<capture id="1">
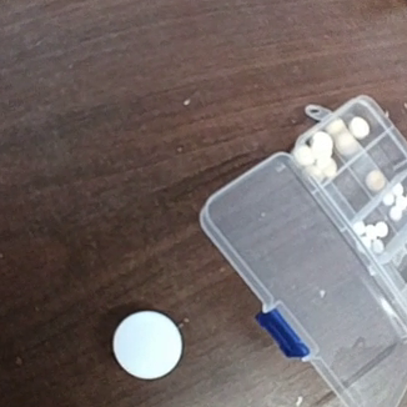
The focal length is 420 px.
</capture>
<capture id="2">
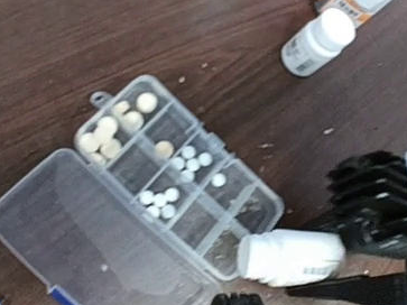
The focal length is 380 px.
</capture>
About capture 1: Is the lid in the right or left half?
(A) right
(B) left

(A) right

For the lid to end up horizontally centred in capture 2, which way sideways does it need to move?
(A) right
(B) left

(A) right

